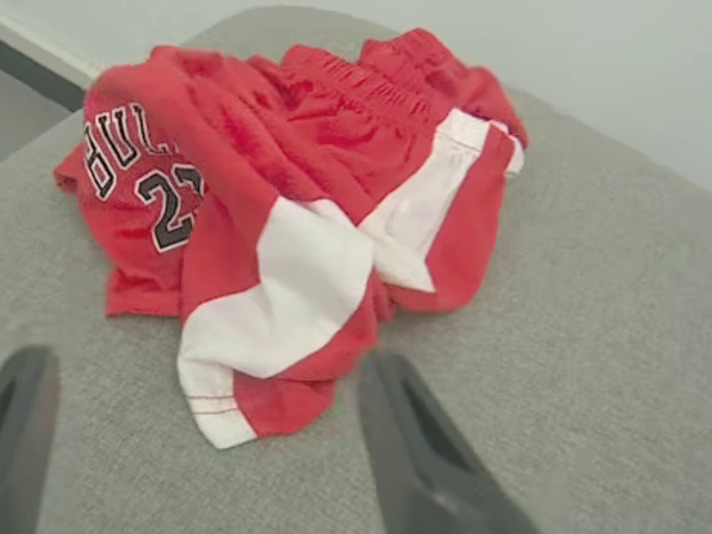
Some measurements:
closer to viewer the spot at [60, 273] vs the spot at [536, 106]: the spot at [60, 273]
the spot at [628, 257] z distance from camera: 37.8 centimetres
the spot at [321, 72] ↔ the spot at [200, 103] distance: 9.8 centimetres
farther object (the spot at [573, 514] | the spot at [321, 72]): the spot at [321, 72]
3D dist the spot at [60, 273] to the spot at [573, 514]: 19.8 centimetres
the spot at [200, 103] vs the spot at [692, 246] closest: the spot at [200, 103]
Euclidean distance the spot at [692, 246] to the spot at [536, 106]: 12.4 centimetres
